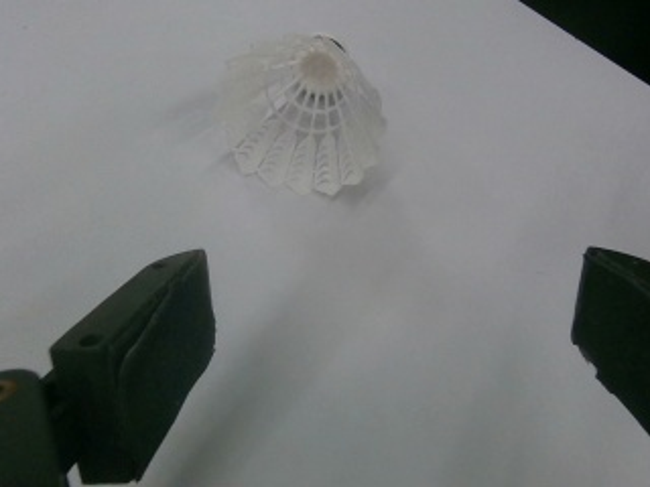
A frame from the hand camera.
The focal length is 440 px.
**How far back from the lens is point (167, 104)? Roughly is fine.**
about 19 centimeters

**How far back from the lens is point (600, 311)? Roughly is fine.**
about 7 centimeters

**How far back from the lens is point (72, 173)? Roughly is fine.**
about 16 centimeters

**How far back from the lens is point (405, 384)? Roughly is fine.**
about 15 centimeters

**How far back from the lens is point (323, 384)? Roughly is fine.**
about 15 centimeters

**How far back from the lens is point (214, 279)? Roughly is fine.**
about 16 centimeters

